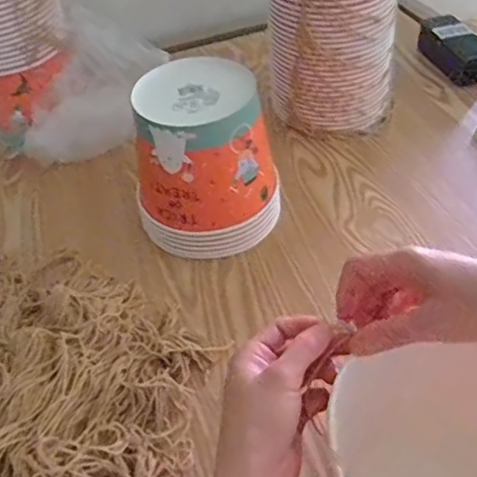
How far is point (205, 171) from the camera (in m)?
0.569
